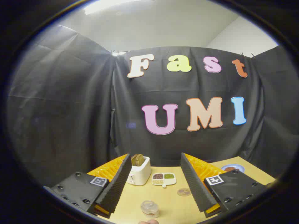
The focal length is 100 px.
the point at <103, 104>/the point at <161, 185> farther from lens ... The point at <103, 104>.
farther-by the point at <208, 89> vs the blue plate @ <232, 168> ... 372 mm.
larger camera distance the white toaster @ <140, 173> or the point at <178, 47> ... The point at <178, 47>.
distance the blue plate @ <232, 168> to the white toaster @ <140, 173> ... 651 mm.
